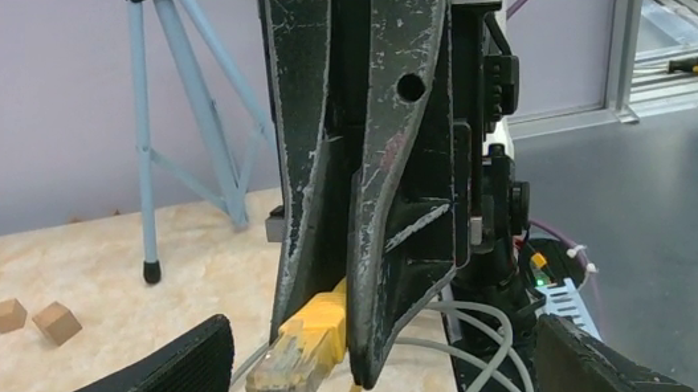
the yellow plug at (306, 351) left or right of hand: Left
